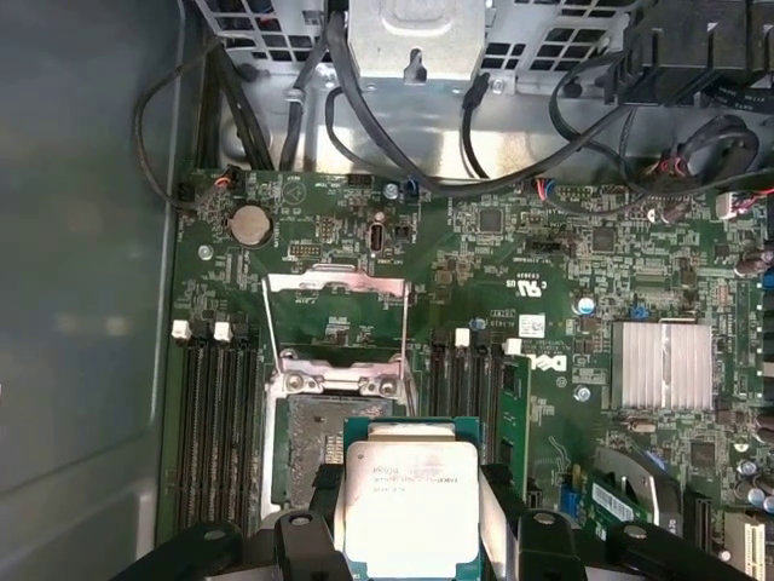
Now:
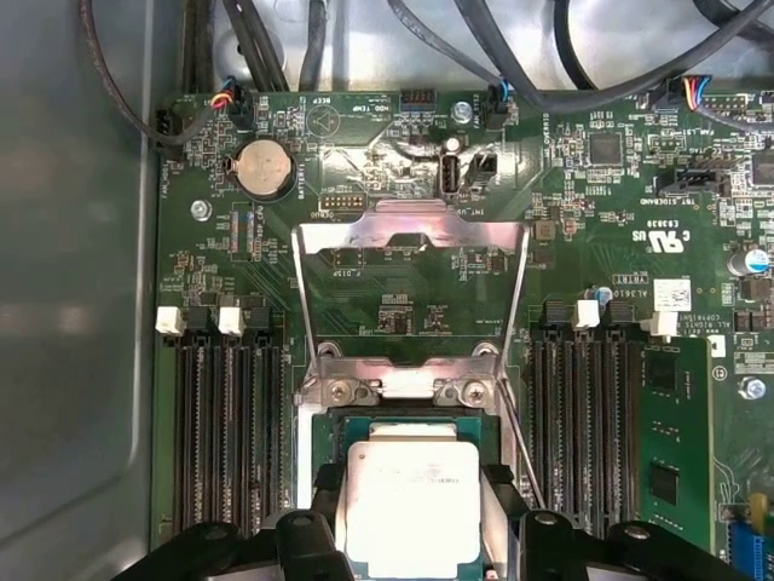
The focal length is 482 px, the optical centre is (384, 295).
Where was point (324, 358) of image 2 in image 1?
[285, 360]
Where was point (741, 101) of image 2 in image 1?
[588, 191]
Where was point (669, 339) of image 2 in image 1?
[513, 357]
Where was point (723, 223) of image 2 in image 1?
[570, 277]
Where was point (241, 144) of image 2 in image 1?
[235, 207]
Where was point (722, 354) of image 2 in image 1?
[564, 368]
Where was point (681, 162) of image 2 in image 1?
[543, 233]
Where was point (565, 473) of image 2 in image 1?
hidden
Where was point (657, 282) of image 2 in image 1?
[521, 316]
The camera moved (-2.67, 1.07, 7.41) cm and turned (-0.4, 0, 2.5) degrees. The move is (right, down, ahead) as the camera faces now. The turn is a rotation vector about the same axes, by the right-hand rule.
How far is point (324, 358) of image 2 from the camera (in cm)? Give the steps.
Same point in image 1: (285, 360)
Lens distortion: small
With the camera's turn undone = (285, 360) rotated by (0.4, 0, -2.5) degrees = (288, 361)
Parallax in x = 288 - 324 = -36 px
Pixels from centre = 288 - 384 = -96 px
Depth = (focal length × move right - pixels from centre × move ahead) / parallax = (482 × (-2.67) - (-96) × 7.41) / (-36) = (-1286.94 - (-711.36)) / (-36) = -575.58 / (-36) = 16.0 cm
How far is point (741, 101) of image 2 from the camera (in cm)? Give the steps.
Same point in image 1: (588, 191)
Lens distortion: small
With the camera's turn undone = (588, 191) rotated by (0.4, 0, -2.5) degrees = (584, 179)
Parallax in x = 584 - 741 = -157 px
Pixels from centre = 584 - 384 = 200 px
Depth = (focal length × move right - pixels from centre × move ahead) / parallax = (482 × (-2.67) - 200 × 7.41) / (-157) = (-1286.94 - 1482) / (-157) = -2768.94 / (-157) = 17.6 cm
